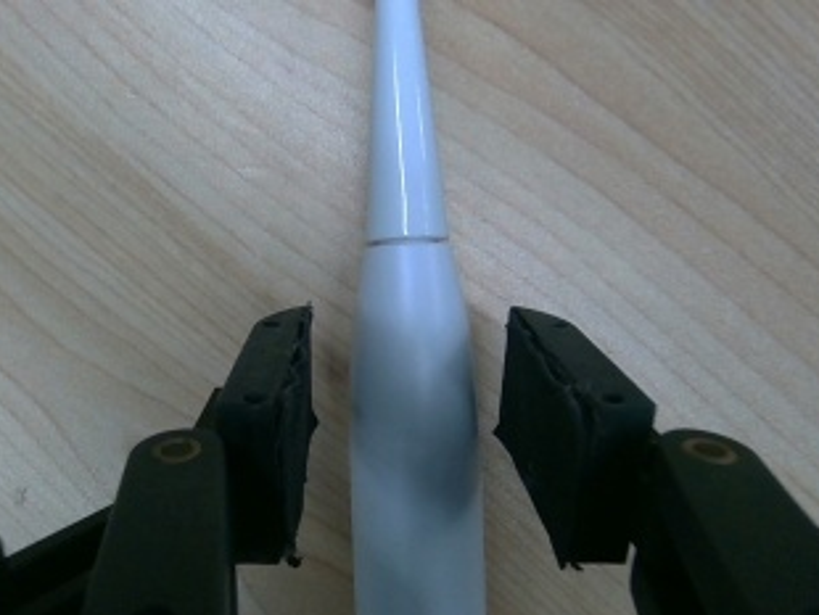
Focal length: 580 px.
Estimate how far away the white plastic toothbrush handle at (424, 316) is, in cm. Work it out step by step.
Actual span ≈ 1.7 cm
Opposite edges: (356, 319), (465, 315)
Apparent span = √((465 − 356)² + (319 − 315)²) = 109 px
Depth = focal length × actual span ÷ apparent span = 580 × 1.7 ÷ 109 = 9.0 cm
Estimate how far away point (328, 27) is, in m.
0.118
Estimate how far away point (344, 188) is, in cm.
12.0
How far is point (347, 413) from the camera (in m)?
0.121
